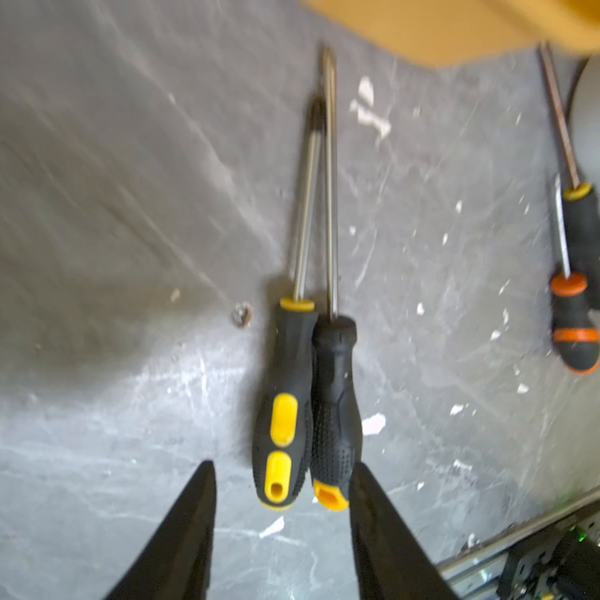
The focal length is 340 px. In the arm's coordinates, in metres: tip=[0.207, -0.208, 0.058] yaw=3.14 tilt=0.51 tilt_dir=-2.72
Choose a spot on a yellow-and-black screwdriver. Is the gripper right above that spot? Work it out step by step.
Yellow-and-black screwdriver: at (280, 404)
Where the gripper would land: (219, 386)
Error right in the picture ~ 0.020 m
Error up in the picture ~ -0.004 m
Picture right, in the arm's axes = (cos(yaw), sin(yaw)) = (cos(3.14), sin(3.14)) = (-1.000, 0.002)
Picture up, in the arm's axes = (-sin(yaw), cos(yaw)) = (-0.002, -1.000)
Move = error right * picture right + error up * picture up = 0.020 * (-1.000, 0.002) + (-0.004) * (-0.002, -1.000) = (-0.020, 0.004) m
Goal = tip + move = (0.207, -0.208) + (-0.020, 0.004) = (0.187, -0.204) m
Length of the move = sqrt((-0.020)**2 + 0.004**2) = 0.02040 m
Lined up (within 0.02 m)? 0.02040 >= 0.02, so no
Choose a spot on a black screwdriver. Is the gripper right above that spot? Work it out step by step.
Black screwdriver: at (335, 404)
Where the gripper would land: (219, 386)
Error right in the picture ~ 0.045 m
Error up in the picture ~ -0.010 m
Picture right, in the arm's axes = (cos(yaw), sin(yaw)) = (cos(3.14), sin(3.14)) = (-1.000, 0.002)
Picture up, in the arm's axes = (-sin(yaw), cos(yaw)) = (-0.002, -1.000)
Move = error right * picture right + error up * picture up = 0.045 * (-1.000, 0.002) + (-0.010) * (-0.002, -1.000) = (-0.045, 0.010) m
Goal = tip + move = (0.207, -0.208) + (-0.045, 0.010) = (0.162, -0.198) m
Length of the move = sqrt((-0.045)**2 + 0.010**2) = 0.046 m
Lined up (within 0.02 m)? 0.046 >= 0.02, so no
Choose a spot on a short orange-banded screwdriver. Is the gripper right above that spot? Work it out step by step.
Short orange-banded screwdriver: at (575, 327)
Where the gripper would land: (219, 386)
Error right in the picture ~ 0.264 m
Error up in the picture ~ -0.017 m (measured in the arm's xy plane; from this camera angle, the point appears above the landing spot)
Picture right, in the arm's axes = (cos(yaw), sin(yaw)) = (cos(3.14), sin(3.14)) = (-1.000, 0.002)
Picture up, in the arm's axes = (-sin(yaw), cos(yaw)) = (-0.002, -1.000)
Move = error right * picture right + error up * picture up = 0.264 * (-1.000, 0.002) + (-0.017) * (-0.002, -1.000) = (-0.264, 0.018) m
Goal = tip + move = (0.207, -0.208) + (-0.264, 0.018) = (-0.057, -0.190) m
Length of the move = sqrt((-0.264)**2 + 0.018**2) = 0.265 m
Lined up (within 0.02 m)? 0.265 >= 0.02, so no
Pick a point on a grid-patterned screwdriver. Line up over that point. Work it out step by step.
Grid-patterned screwdriver: at (594, 249)
Where the gripper would land: (219, 386)
Error right in the picture ~ 0.255 m
Error up in the picture ~ 0.038 m
Picture right, in the arm's axes = (cos(yaw), sin(yaw)) = (cos(3.14), sin(3.14)) = (-1.000, 0.002)
Picture up, in the arm's axes = (-sin(yaw), cos(yaw)) = (-0.002, -1.000)
Move = error right * picture right + error up * picture up = 0.255 * (-1.000, 0.002) + 0.038 * (-0.002, -1.000) = (-0.255, -0.037) m
Goal = tip + move = (0.207, -0.208) + (-0.255, -0.037) = (-0.048, -0.245) m
Length of the move = sqrt((-0.255)**2 + (-0.037)**2) = 0.258 m
Lined up before moving (within 0.02 m)? 0.258 >= 0.02, so no
